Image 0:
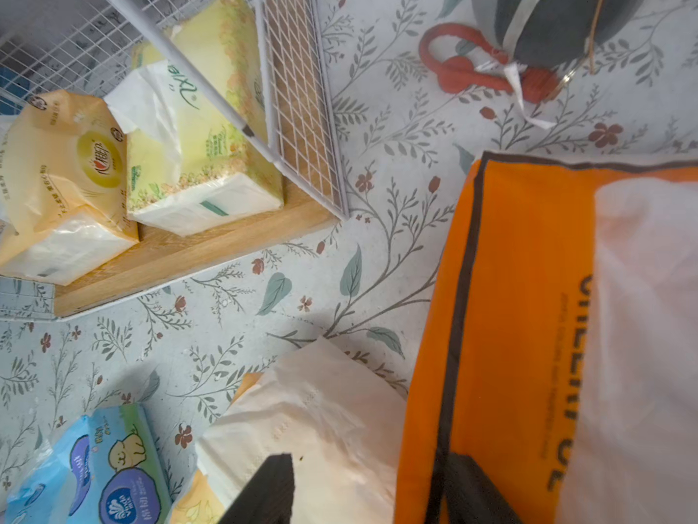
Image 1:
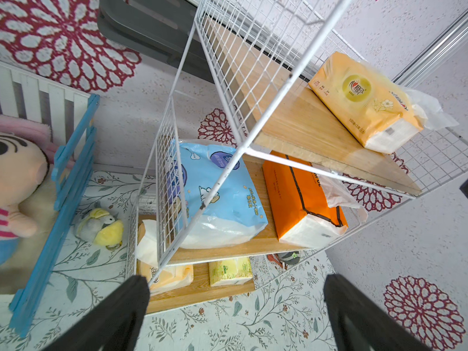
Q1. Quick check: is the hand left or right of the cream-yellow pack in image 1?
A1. Left

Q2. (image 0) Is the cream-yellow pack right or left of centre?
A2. Left

